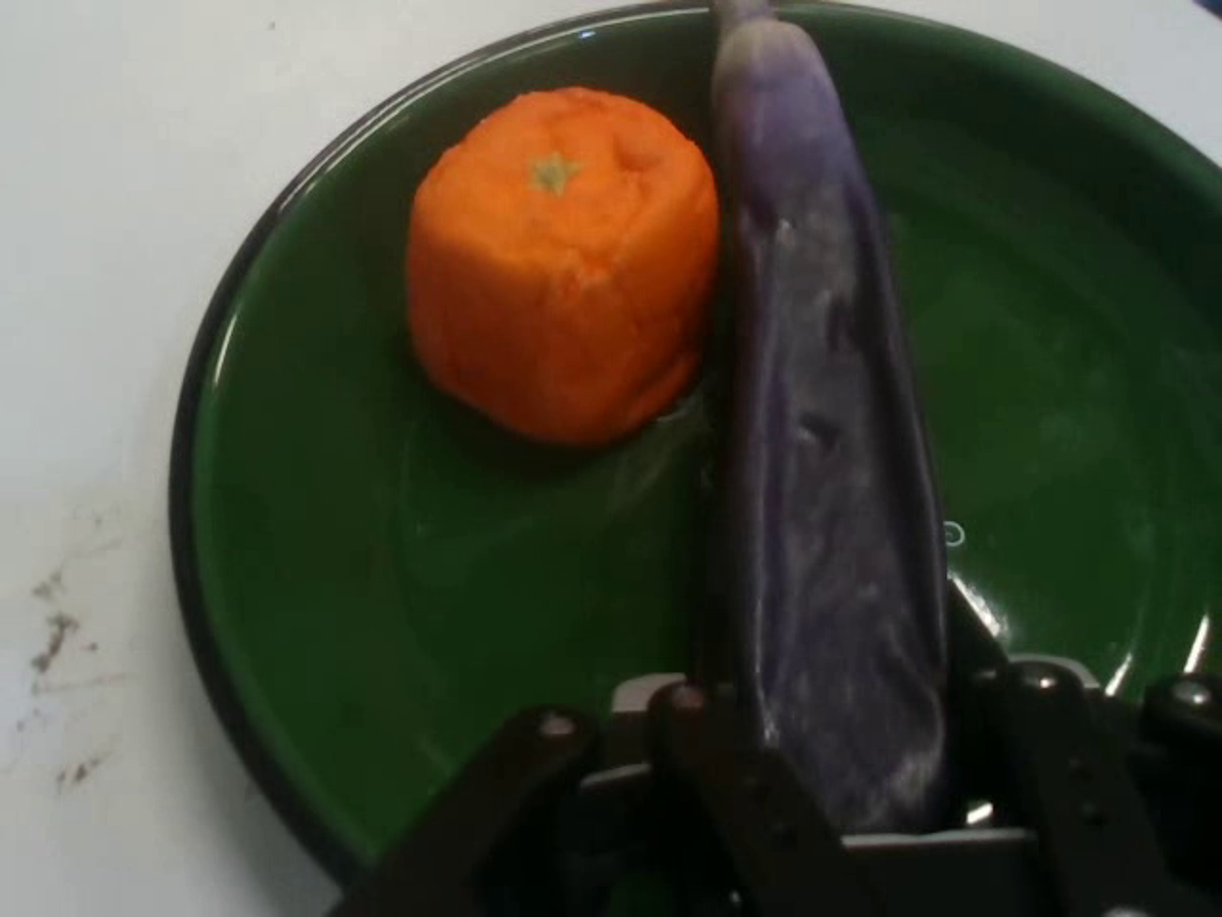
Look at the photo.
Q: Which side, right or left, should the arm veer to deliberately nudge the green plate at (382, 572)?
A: left
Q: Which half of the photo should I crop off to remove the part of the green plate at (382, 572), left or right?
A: left
